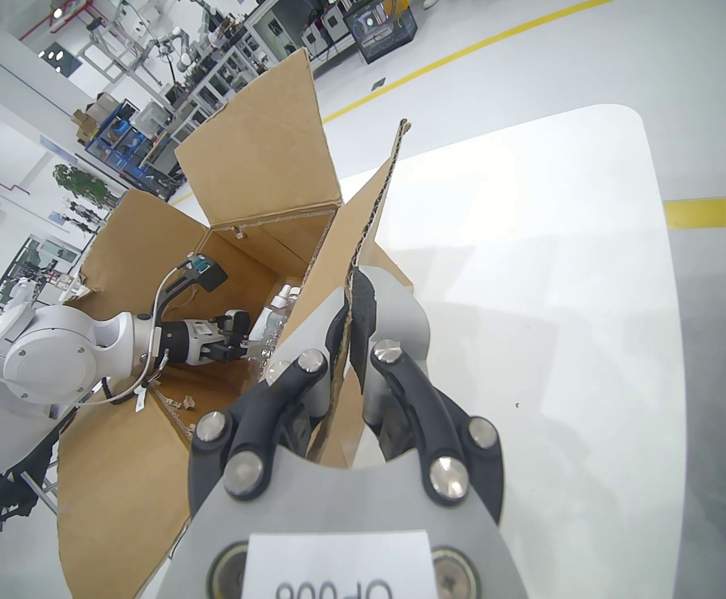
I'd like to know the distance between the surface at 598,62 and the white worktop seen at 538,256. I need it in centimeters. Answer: About 150.6 cm.
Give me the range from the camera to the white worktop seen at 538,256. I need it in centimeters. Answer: About 28.0 cm.
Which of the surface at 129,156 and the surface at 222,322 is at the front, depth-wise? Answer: The surface at 222,322.
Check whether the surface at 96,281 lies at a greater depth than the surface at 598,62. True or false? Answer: False.
